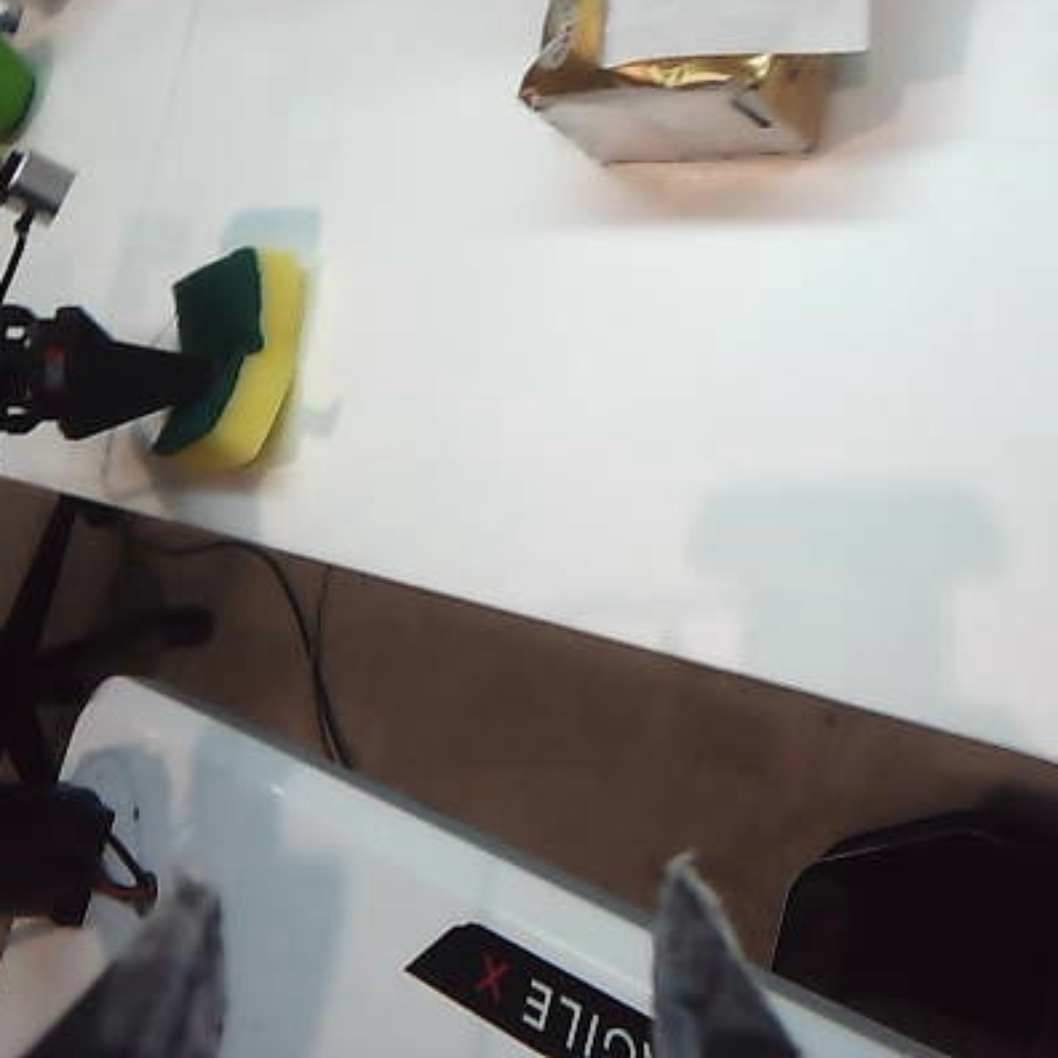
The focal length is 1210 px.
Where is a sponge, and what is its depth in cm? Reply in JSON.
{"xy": [239, 303], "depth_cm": 58.3}
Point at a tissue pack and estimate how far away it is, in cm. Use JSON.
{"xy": [709, 102], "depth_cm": 39.5}
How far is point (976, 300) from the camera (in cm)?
36.5
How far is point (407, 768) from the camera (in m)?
1.578
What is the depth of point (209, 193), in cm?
67.6
